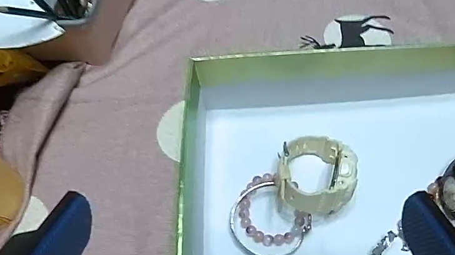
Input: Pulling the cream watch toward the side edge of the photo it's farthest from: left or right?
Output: Left.
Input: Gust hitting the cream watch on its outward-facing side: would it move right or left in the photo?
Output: Left.
